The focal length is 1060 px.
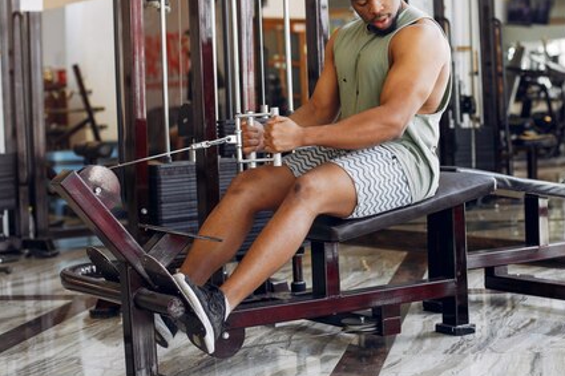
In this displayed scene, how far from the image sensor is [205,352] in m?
3.07

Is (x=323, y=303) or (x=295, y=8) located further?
(x=295, y=8)

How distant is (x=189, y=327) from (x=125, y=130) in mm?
1223

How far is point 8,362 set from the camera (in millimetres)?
3451

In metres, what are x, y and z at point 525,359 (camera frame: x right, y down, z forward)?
(0.72, 0.51, 3.12)

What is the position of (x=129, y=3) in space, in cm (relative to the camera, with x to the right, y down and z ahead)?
(-53, -65, 373)

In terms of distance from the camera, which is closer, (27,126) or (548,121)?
(27,126)

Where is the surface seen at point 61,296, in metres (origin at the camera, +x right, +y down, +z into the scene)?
(-0.95, 0.47, 4.64)

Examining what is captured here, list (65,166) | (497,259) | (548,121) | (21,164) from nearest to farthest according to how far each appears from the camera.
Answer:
(497,259) < (21,164) < (548,121) < (65,166)

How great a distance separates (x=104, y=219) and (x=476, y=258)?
1.57 meters

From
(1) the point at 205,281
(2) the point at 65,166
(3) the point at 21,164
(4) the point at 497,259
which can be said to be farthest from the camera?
(2) the point at 65,166

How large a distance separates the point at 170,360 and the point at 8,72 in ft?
10.6

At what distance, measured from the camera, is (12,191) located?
19.8ft

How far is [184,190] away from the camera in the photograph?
3808 mm

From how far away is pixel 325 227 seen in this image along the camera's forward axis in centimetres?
315

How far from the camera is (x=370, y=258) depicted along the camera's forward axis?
542 centimetres

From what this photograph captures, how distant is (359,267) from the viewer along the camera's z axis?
5.10 m

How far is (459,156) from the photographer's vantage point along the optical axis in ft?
22.0

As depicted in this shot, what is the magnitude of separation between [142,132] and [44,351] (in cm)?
83

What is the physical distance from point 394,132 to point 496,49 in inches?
162

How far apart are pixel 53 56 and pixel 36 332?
8919mm

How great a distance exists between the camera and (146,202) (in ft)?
12.5

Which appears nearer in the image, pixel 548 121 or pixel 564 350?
pixel 564 350
